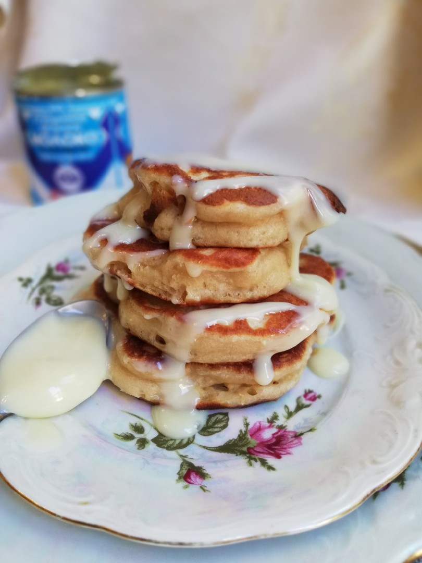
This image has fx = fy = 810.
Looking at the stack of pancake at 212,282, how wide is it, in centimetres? 10.2 centimetres
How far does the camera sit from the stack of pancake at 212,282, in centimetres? 32.7 centimetres
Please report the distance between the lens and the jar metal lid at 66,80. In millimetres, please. 558 millimetres
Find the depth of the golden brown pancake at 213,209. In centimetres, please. 31.9 centimetres
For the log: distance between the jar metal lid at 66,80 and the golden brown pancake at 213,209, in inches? 11.1 inches
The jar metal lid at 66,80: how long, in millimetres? 72 millimetres
